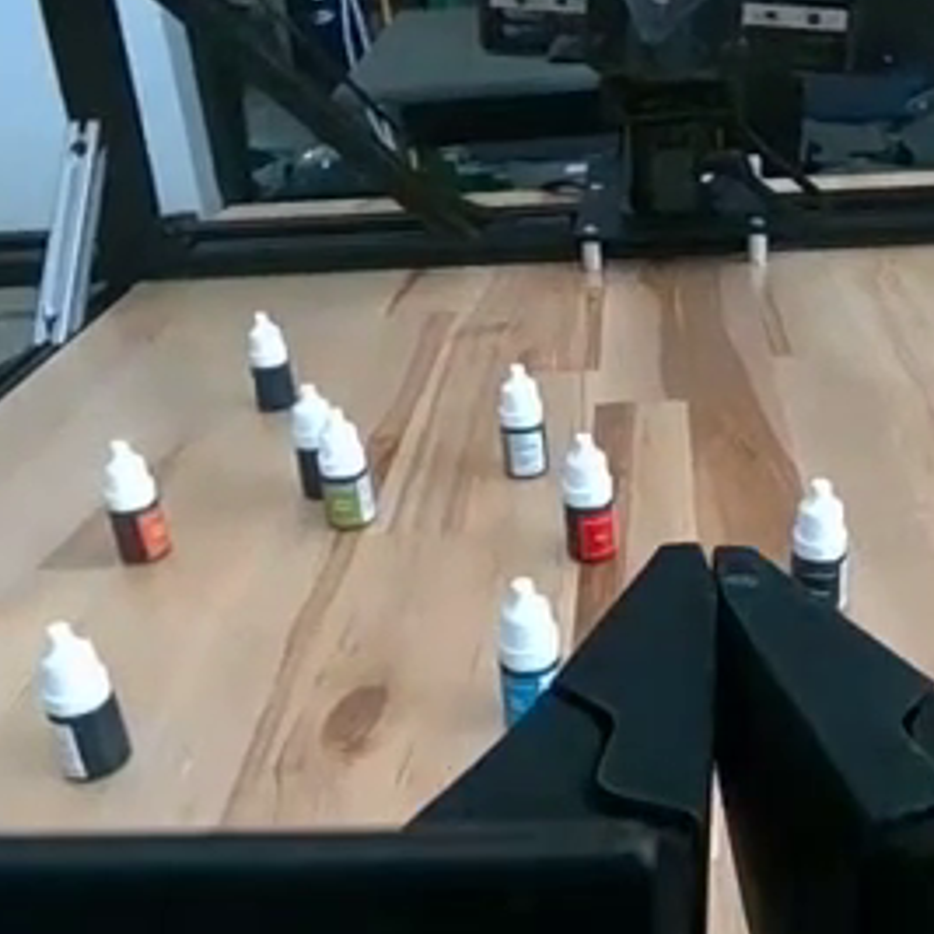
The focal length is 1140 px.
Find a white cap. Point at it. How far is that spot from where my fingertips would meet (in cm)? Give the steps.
Where the fingertips would meet: at (723, 593), depth ≈ 10.9 cm
White cap: at (526, 617), depth ≈ 33.0 cm
Forward = object depth - fingertip depth = 33.0 - 10.9 = 22.1 cm
Right of the fingertips ≈ -3.6 cm
Down from the fingertips ≈ 4.4 cm
Distance = √(forward² + right² + down²) = √(22.1² + (-3.6)² + 4.4²) = 22.8 cm
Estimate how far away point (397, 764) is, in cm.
33.3
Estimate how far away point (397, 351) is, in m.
0.63
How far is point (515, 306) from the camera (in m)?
0.69
